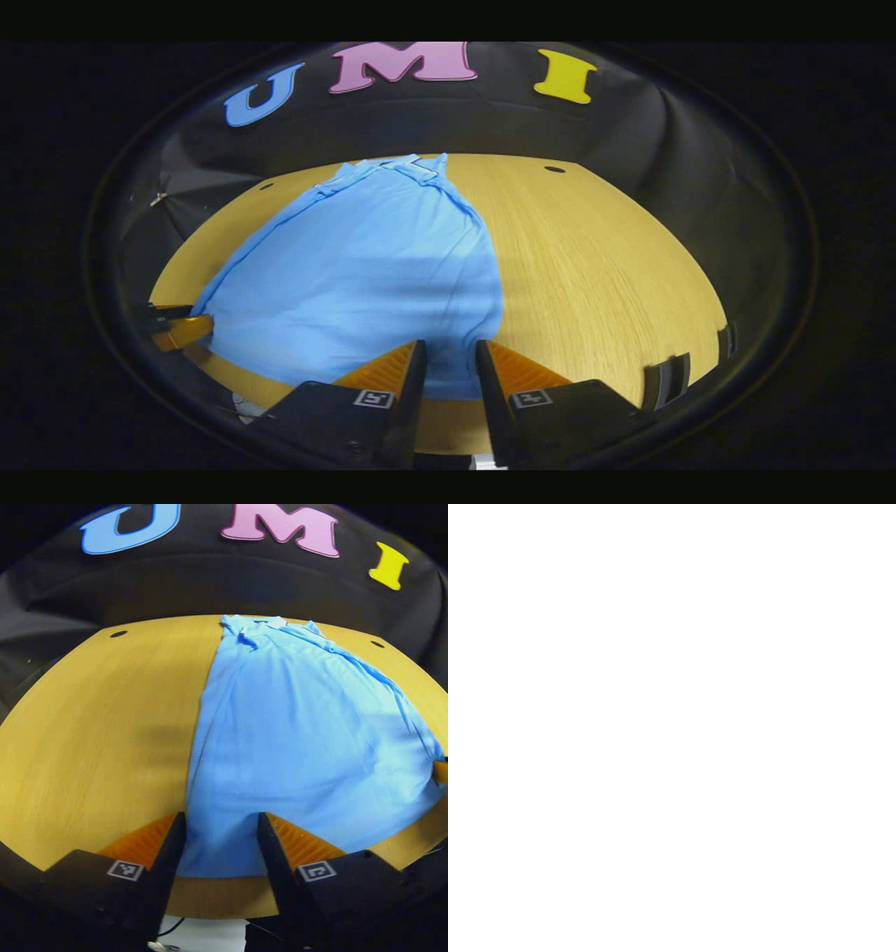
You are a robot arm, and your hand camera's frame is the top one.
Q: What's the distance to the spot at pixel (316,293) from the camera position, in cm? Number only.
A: 18.6
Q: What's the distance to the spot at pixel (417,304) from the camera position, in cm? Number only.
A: 18.1
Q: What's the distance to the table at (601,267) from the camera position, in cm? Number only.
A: 20.7
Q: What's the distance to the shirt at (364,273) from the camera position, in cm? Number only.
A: 20.6
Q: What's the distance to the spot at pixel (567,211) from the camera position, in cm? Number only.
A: 29.6
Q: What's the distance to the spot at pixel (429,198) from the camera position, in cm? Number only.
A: 31.2
